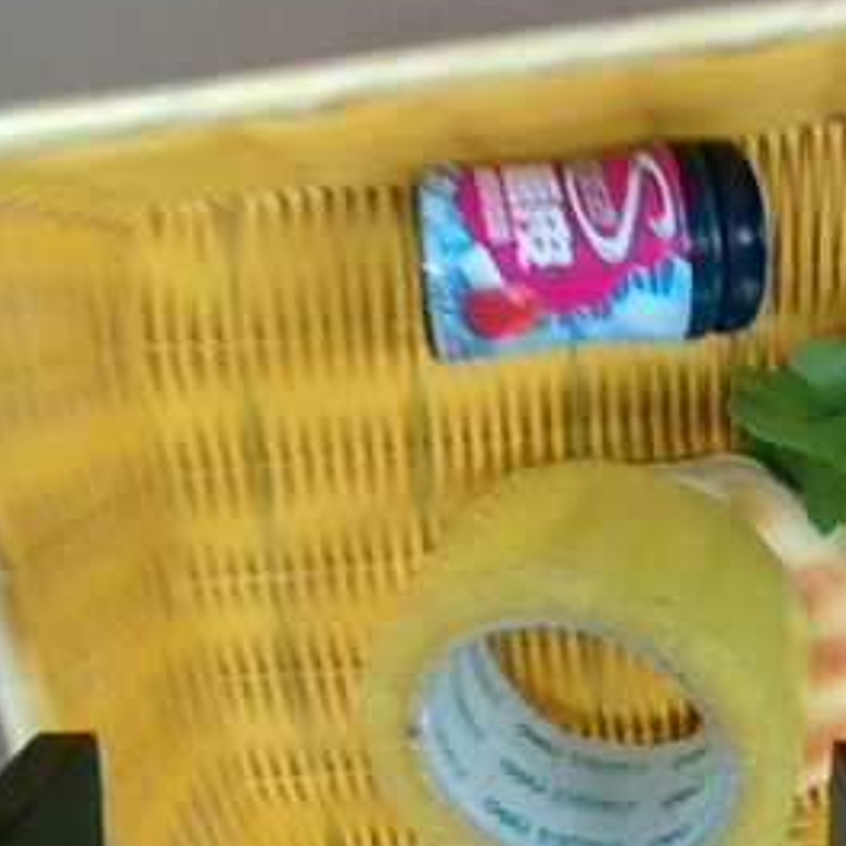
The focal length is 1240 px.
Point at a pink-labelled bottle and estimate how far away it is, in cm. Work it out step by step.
Pixel: (584, 254)
Edge pixels: (417, 267), (767, 231)
Span in pixels = sqrt((767 - 417)^2 + (267 - 231)^2) = 352 px
Physical span ≈ 8.0 cm
Depth = focal length * physical span / span in pixels = 1240 * 8.0 / 352 = 28.2 cm
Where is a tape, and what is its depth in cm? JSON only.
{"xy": [600, 735], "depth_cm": 38.0}
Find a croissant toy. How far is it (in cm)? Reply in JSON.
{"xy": [841, 607], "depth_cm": 33.0}
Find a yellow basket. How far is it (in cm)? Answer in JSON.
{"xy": [648, 40], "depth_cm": 25.3}
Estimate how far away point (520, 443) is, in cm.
34.8
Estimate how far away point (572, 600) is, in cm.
28.5
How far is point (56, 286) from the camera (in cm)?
30.0
